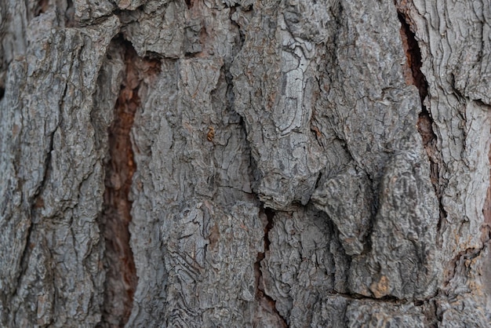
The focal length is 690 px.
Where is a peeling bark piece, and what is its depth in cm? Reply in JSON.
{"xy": [401, 235], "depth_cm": 40.4}
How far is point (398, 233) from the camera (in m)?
0.404
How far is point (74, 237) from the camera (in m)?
0.459
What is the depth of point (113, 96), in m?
0.460
